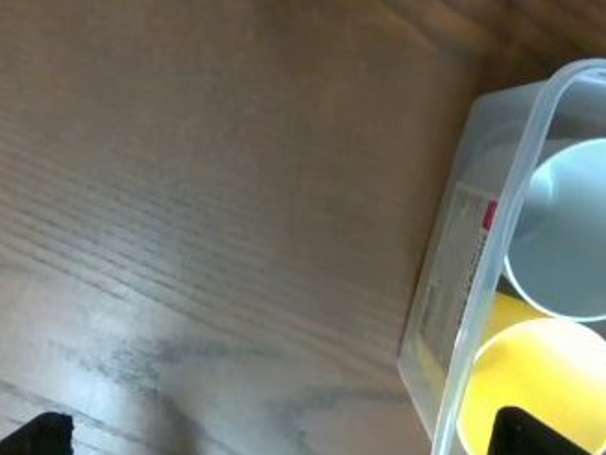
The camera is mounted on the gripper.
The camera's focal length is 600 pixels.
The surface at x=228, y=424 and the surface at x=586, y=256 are 8.3 inches apart.
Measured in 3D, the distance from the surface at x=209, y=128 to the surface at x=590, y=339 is 8.0 inches.
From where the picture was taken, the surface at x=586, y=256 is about 11.9 inches away.
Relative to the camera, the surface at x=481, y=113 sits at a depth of 12.5 inches.
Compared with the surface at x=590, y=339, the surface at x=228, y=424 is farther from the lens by 2.7 inches.
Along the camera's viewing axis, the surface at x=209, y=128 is 12.0 inches out.
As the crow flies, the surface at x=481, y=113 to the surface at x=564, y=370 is 5.3 inches.
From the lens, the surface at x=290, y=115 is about 12.2 inches away.
